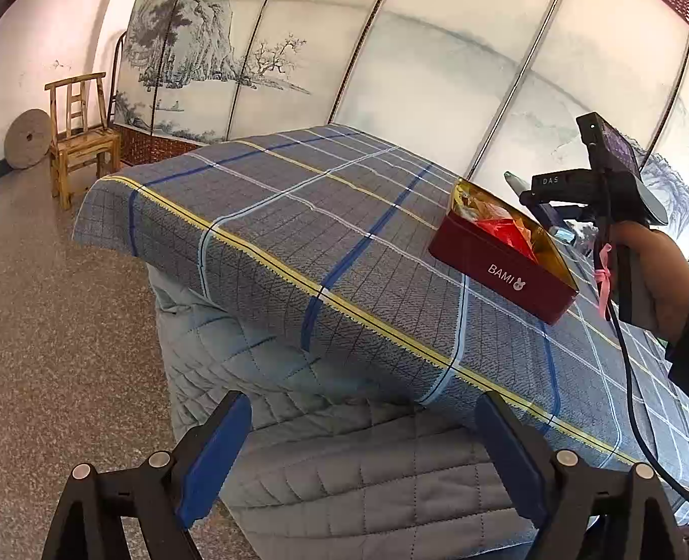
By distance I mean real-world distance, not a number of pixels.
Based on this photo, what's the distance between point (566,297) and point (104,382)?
1.011 m.

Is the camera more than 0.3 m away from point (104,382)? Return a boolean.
True

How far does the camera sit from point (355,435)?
0.304 m.

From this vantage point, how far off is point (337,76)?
0.897 m.

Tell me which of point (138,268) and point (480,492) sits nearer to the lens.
Point (480,492).

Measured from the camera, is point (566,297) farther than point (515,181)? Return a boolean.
False

